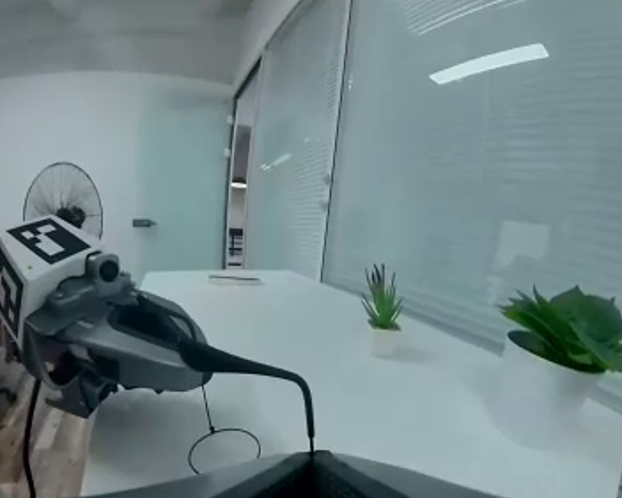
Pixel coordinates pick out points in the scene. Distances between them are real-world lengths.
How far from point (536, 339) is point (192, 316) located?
539 millimetres

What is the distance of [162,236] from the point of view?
2.47 metres

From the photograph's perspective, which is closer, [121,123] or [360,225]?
[360,225]

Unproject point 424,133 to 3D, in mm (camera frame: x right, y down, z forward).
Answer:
(272, -293, 640)

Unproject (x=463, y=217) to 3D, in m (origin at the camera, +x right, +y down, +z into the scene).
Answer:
(0.319, -0.080, 0.536)

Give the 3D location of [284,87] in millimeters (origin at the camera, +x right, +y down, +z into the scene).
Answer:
(-143, -897, 1454)

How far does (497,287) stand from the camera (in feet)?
1.49

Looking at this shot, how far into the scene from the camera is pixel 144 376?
0.15m

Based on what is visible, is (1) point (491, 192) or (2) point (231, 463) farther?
(1) point (491, 192)

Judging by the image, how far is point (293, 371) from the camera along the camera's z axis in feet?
1.02

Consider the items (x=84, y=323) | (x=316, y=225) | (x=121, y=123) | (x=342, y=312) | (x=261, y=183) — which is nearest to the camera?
(x=84, y=323)

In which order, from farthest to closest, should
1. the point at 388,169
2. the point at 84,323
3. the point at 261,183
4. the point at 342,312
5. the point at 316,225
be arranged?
the point at 261,183
the point at 316,225
the point at 388,169
the point at 342,312
the point at 84,323

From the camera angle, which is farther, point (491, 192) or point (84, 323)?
point (491, 192)

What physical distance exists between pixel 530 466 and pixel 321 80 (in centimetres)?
131.5

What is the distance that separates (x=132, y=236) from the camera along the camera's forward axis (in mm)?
2334

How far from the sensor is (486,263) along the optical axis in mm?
479

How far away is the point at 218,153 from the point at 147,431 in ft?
9.41

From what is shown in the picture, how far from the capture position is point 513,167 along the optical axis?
446 mm

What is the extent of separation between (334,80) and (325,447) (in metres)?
1.17

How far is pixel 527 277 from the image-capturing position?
40.5cm

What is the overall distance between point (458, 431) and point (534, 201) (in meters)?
0.42

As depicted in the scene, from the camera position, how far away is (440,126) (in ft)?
1.96

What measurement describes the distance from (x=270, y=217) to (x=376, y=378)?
49.90 inches
